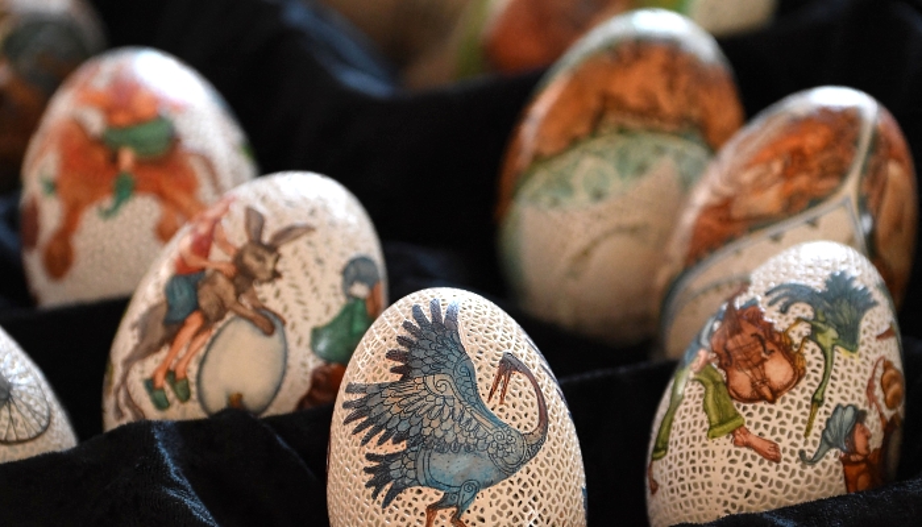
object length the painted egg at column 610, row 170 (inches) = 3
